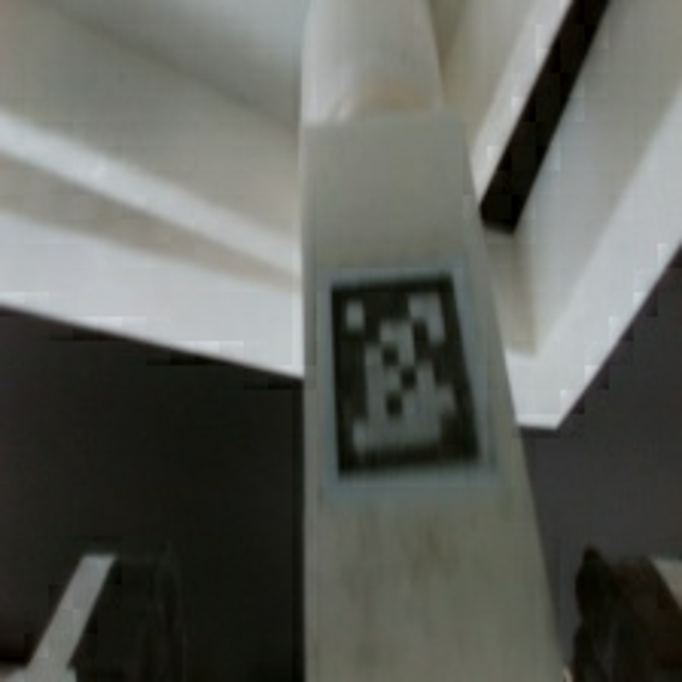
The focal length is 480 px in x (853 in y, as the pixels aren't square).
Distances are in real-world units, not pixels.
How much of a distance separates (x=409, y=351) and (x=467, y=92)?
0.172 ft

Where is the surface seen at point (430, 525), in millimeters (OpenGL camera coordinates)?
(11, -14, -63)

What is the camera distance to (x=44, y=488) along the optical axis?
0.716 feet

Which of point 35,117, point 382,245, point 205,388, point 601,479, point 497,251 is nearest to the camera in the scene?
point 382,245

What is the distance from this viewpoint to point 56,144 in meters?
0.102

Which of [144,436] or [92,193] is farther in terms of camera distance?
[144,436]

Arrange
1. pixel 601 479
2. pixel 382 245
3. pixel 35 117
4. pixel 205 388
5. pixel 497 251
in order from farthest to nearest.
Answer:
pixel 601 479 > pixel 205 388 > pixel 497 251 > pixel 35 117 > pixel 382 245

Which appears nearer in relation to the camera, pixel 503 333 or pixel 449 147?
pixel 449 147

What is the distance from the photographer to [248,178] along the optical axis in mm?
119

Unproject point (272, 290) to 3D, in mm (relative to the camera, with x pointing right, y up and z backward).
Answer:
(-19, 7, -125)

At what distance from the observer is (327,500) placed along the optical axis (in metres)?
0.064

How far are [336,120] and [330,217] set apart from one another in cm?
1.3

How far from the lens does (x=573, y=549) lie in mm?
254

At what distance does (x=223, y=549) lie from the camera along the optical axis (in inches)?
9.83

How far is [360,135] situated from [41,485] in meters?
0.200

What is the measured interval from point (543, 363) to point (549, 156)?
1.32 inches

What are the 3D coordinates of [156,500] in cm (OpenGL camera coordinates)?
(-8.8, -4.3, -22.4)

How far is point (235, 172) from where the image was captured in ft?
0.386

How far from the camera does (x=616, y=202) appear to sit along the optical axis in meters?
0.112

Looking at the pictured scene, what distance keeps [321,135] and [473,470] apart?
1.72 inches

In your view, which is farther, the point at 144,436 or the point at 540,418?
the point at 144,436

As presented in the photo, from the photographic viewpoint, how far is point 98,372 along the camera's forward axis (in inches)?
7.23

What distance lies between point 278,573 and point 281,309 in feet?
0.527
